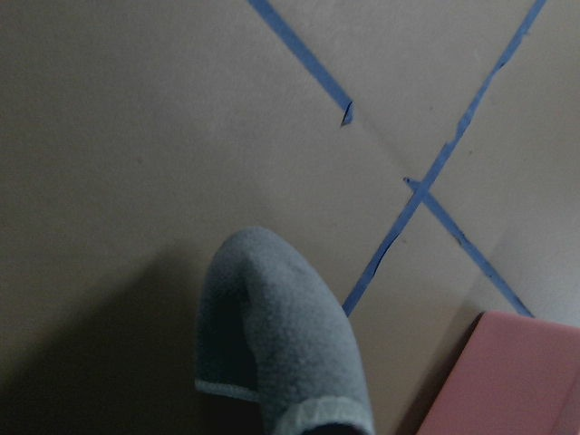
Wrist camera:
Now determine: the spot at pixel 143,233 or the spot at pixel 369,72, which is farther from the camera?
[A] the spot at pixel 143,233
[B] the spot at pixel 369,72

[B] the spot at pixel 369,72

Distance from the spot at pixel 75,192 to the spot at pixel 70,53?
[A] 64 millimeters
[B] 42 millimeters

[A] 64 millimeters

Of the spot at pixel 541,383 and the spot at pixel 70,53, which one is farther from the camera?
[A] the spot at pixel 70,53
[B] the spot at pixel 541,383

[B] the spot at pixel 541,383

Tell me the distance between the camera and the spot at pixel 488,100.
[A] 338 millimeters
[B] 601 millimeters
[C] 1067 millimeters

[A] 338 millimeters

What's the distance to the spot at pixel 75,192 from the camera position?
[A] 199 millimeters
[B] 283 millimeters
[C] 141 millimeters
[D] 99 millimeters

[A] 199 millimeters

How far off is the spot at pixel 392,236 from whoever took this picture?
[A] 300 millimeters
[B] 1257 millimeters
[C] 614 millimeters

[A] 300 millimeters

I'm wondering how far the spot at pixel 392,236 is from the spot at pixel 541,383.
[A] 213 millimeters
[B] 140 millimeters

[B] 140 millimeters

